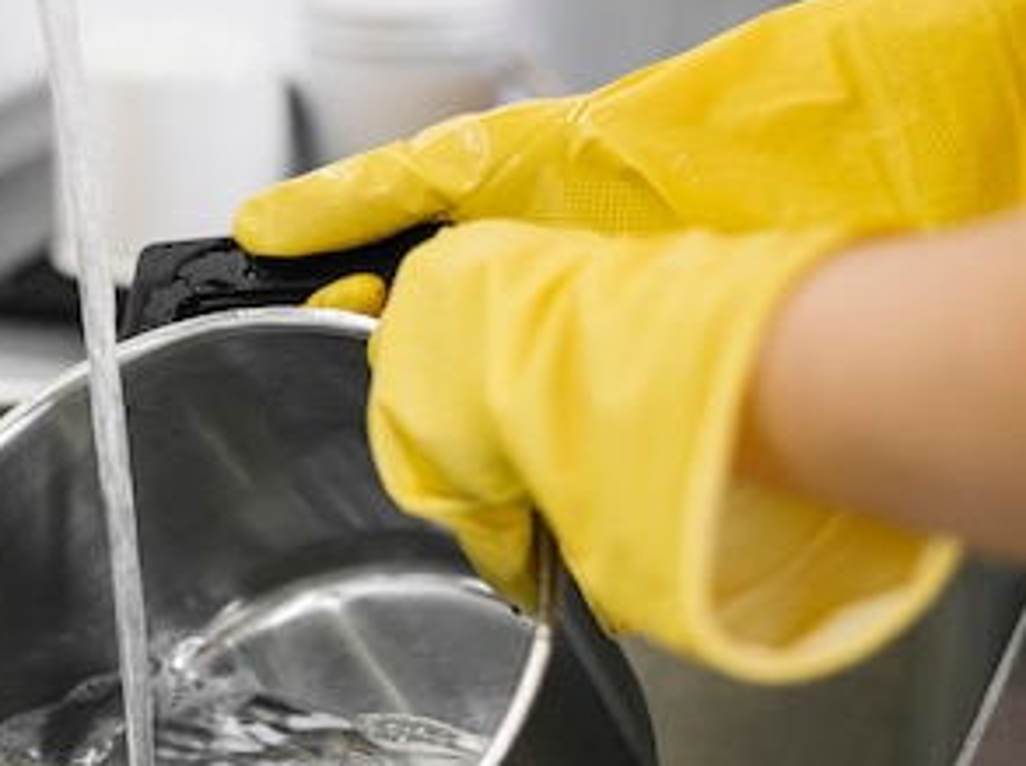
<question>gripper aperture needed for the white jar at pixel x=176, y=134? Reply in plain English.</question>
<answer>Roughly 0.08 meters.</answer>
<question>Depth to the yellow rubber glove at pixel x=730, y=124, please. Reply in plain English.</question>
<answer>Close to 1.11 meters.</answer>
